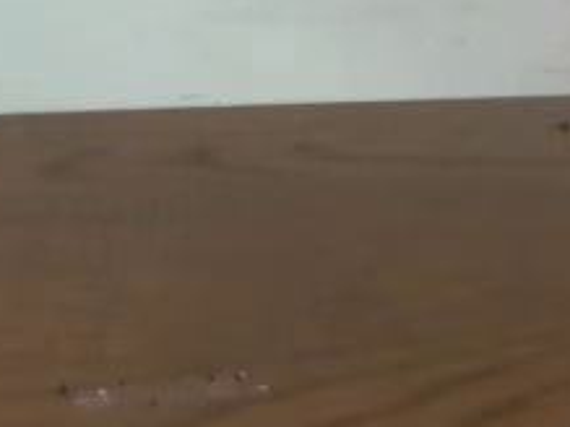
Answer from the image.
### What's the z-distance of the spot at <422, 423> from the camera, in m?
0.341 m.

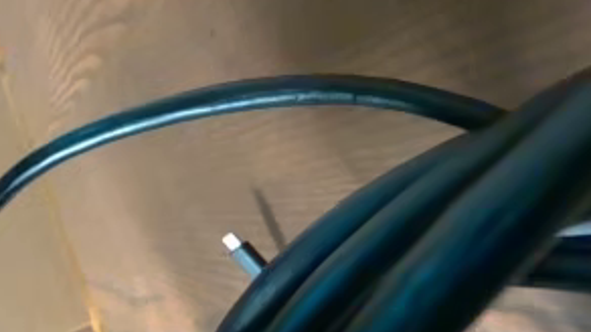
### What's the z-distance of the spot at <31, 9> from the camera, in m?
0.580 m.

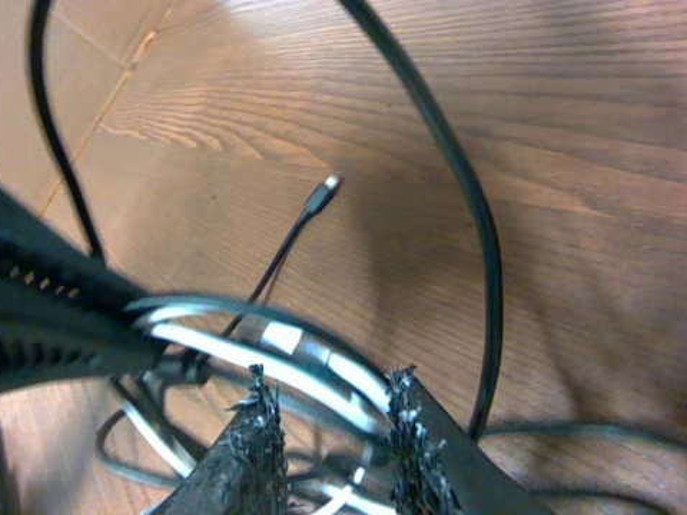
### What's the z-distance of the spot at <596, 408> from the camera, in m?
0.167 m.

